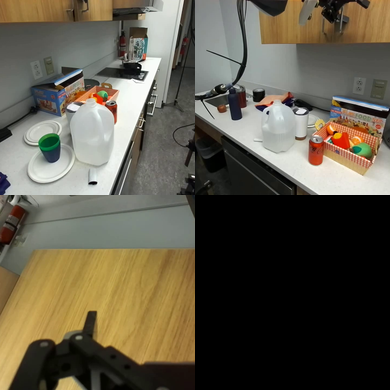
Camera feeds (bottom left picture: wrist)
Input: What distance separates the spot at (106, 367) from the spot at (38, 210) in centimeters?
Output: approx. 173.4 centimetres
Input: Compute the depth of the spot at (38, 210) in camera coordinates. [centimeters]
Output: approx. 161.0 centimetres
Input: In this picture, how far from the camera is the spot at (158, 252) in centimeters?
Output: approx. 25.7 centimetres
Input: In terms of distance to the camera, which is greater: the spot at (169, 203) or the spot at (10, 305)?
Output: the spot at (169, 203)
